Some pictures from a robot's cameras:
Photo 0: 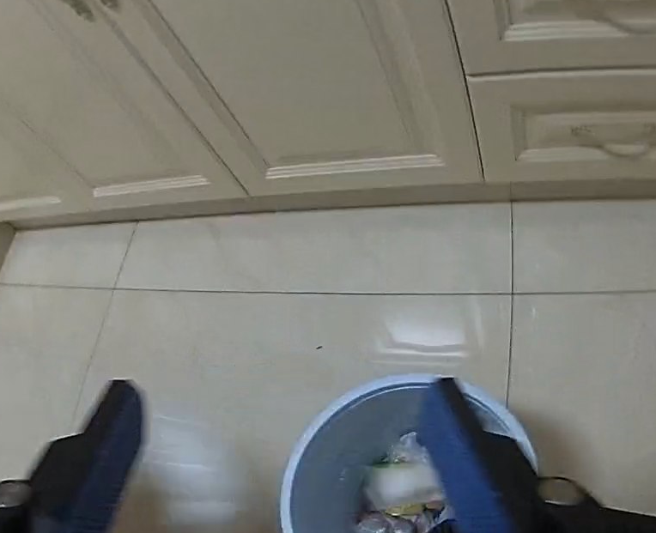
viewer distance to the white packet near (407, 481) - 57.5 centimetres.
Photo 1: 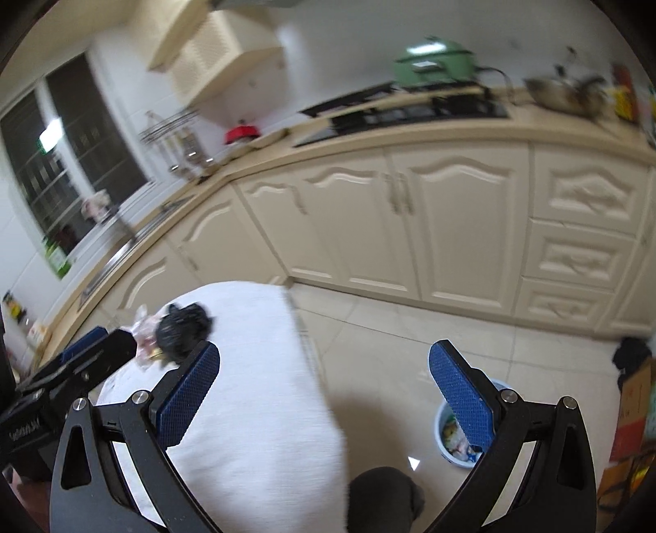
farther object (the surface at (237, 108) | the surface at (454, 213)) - The surface at (237, 108).
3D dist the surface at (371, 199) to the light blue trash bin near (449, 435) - 74.6 centimetres.
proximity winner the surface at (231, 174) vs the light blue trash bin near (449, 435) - The light blue trash bin near (449, 435).
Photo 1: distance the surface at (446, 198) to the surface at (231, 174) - 86.3 centimetres.
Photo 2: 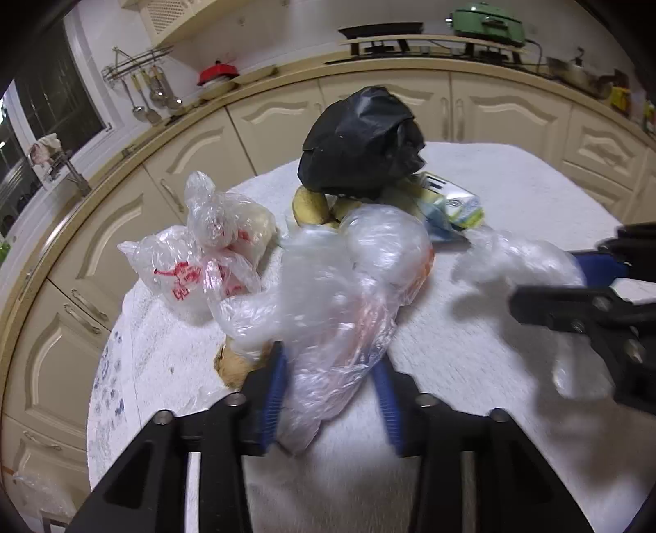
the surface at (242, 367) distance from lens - 12.3 centimetres.
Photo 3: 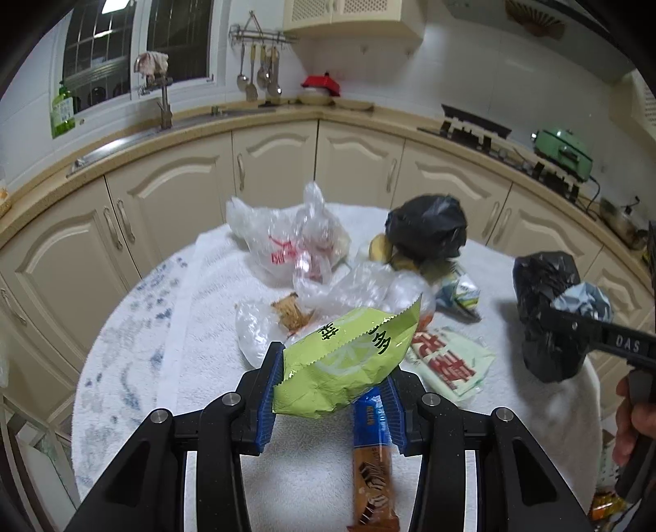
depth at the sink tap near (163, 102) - 66.5 centimetres.
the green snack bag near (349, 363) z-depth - 9.8 centimetres.
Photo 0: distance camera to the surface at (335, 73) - 58.4 centimetres.
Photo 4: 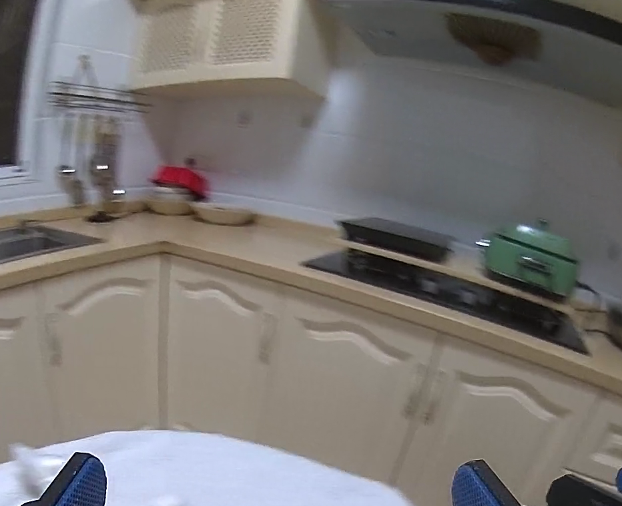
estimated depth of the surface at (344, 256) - 115.1 centimetres.
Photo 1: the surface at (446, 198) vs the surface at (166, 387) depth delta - 52.6 centimetres.
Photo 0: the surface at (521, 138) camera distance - 63.1 centimetres.
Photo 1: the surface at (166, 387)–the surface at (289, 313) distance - 24.1 centimetres.
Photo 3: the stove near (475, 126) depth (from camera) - 64.4 centimetres.
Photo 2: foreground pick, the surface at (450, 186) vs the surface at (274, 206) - The surface at (450, 186).
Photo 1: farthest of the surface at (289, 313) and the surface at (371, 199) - The surface at (371, 199).
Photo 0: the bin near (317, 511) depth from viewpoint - 49.5 centimetres.
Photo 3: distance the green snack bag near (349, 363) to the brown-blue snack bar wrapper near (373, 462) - 7.6 centimetres.
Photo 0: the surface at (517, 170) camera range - 69.2 centimetres.
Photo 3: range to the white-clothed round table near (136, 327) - 19.9 centimetres.
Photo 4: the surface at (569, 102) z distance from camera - 111.7 centimetres.
